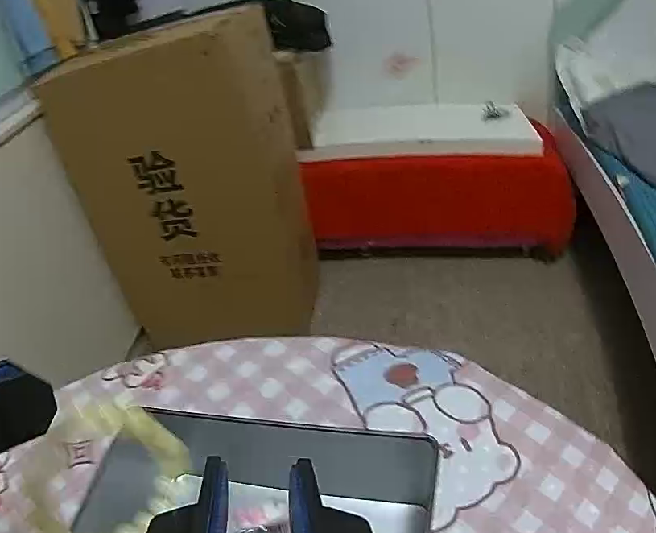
Prompt: How much distance lies between the surface at (430, 7) and the surface at (137, 291), point to point (m)? Roughly is fine. Tell me briefly.
Response: Around 1.2 meters.

Prompt: What is the distance between the camera and the surface at (538, 160) (m)? Roughly is fine. Tell me briefly.
Response: Roughly 1.2 meters.

Prompt: Depth reading at the surface at (137, 291) (m)? Roughly is fine. Answer in a sentence.
Response: Its depth is about 1.2 meters.

Prompt: Find the distance between the surface at (619, 299) and the camera. I need it in m. Roughly is fine. Tell me briefly.
Response: About 1.3 meters from the camera.

Prompt: What's the length of the vector from the surface at (129, 260) to the surface at (286, 303) (m)? Roughly is fine. Answer in a sentence.
Response: They're about 0.4 meters apart.

